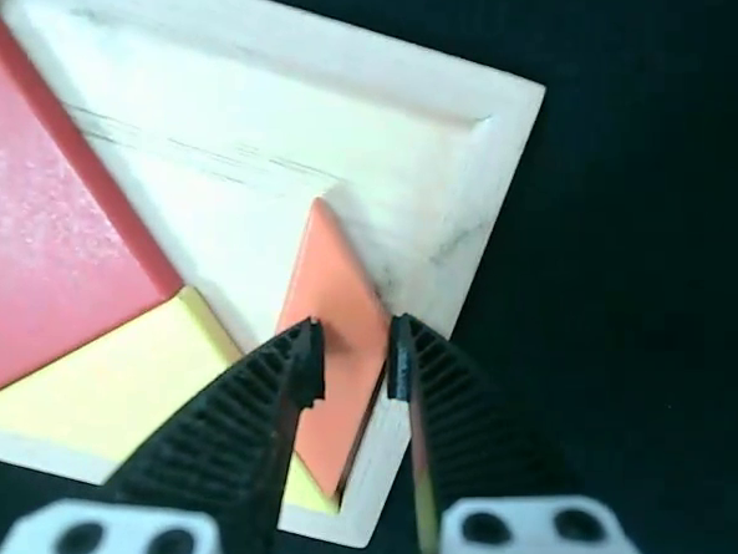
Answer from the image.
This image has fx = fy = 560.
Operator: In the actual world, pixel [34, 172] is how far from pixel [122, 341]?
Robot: 4.2 cm.
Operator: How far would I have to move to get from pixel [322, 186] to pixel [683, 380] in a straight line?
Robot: 9.7 cm.
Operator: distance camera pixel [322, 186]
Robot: 12.1 cm.
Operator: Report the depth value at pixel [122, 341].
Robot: 13.4 cm.
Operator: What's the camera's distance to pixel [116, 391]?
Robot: 14.0 cm.
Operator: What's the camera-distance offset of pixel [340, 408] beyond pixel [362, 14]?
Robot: 3.3 cm.
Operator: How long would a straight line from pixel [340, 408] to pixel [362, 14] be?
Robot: 9.0 cm.
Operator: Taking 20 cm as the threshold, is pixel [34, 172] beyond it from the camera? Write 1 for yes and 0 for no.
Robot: 0
